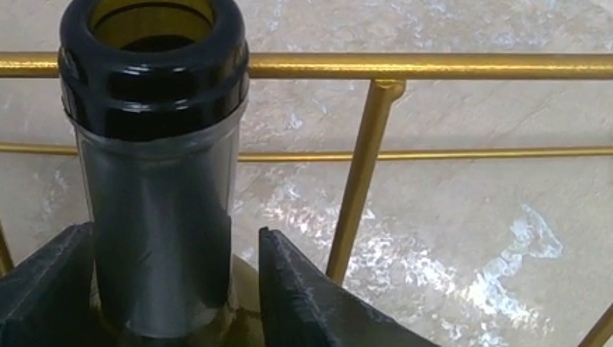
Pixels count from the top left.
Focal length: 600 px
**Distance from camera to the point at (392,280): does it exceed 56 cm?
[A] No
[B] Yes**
[A] No

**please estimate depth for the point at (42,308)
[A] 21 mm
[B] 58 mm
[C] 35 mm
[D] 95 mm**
[D] 95 mm

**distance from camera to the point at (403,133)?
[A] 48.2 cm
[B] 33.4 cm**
[B] 33.4 cm

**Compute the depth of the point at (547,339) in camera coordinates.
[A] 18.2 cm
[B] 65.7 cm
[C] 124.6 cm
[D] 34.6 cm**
[D] 34.6 cm

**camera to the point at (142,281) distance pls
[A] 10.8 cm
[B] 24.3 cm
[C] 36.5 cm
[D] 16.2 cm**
[A] 10.8 cm

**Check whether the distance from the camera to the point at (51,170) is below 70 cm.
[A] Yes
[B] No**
[A] Yes

